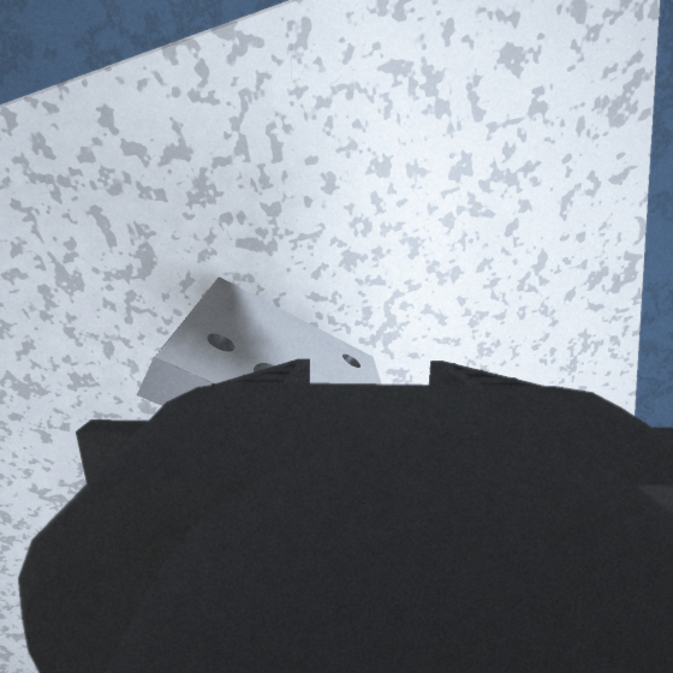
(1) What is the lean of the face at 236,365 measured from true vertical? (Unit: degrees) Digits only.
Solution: 0
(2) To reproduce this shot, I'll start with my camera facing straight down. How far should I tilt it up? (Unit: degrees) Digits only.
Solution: 25
